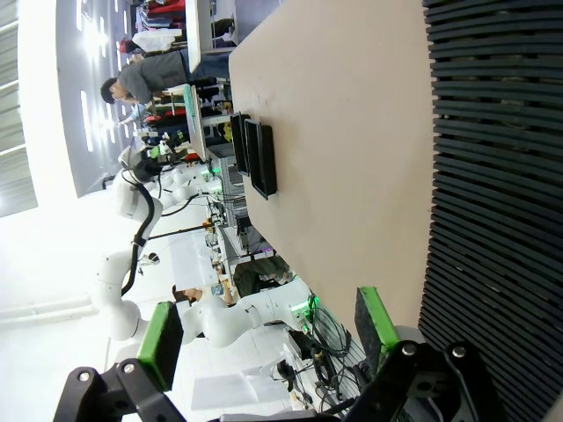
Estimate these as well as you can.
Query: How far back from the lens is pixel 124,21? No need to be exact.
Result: 588 cm
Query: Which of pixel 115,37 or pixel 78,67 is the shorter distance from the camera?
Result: pixel 78,67
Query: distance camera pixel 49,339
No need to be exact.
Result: 351 cm
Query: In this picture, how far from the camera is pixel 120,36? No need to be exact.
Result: 579 cm
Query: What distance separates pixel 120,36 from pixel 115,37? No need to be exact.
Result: 33 cm
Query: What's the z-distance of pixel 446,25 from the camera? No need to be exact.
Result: 19 cm
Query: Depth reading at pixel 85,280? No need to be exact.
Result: 400 cm
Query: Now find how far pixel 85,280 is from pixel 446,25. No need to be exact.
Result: 499 cm
